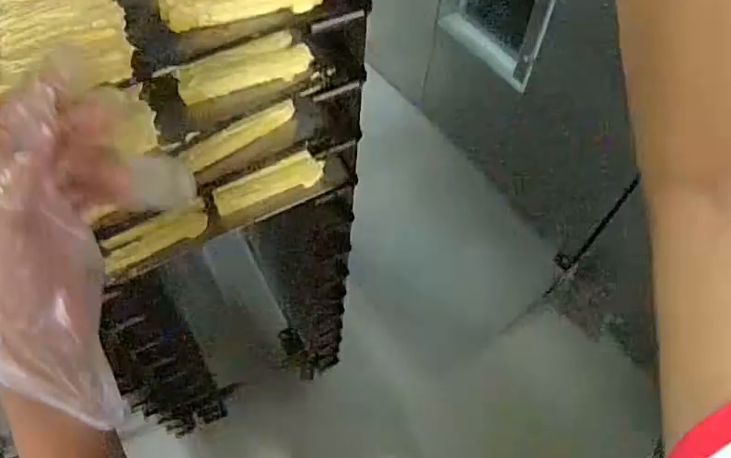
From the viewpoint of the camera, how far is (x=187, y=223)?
63.8cm

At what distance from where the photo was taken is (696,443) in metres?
0.184

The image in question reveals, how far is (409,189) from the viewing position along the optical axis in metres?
1.892

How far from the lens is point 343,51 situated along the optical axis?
526 mm

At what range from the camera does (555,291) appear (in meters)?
1.669

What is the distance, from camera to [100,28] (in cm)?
41.0

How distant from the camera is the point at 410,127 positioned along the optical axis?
196.5 cm

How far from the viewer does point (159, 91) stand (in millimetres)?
498

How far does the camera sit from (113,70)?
1.320 feet
